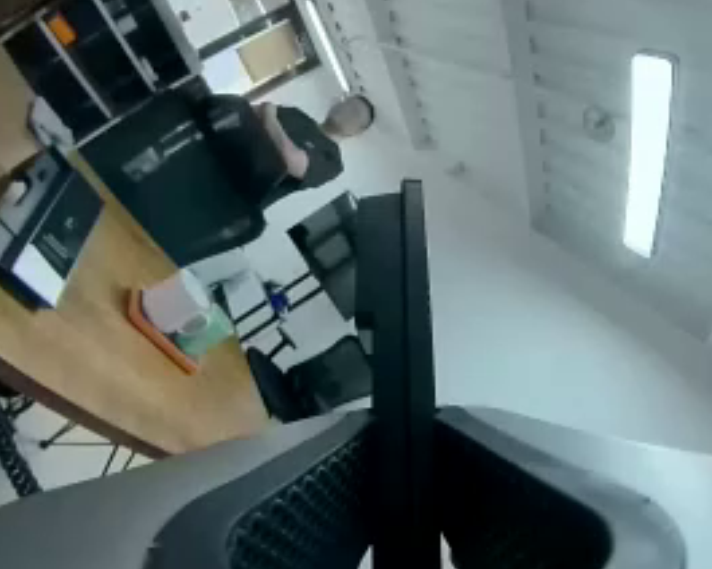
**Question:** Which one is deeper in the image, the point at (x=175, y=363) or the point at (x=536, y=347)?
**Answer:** The point at (x=536, y=347)

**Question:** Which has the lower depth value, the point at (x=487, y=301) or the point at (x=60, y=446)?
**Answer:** The point at (x=60, y=446)

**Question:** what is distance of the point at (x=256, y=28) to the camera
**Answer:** Approx. 4085 mm

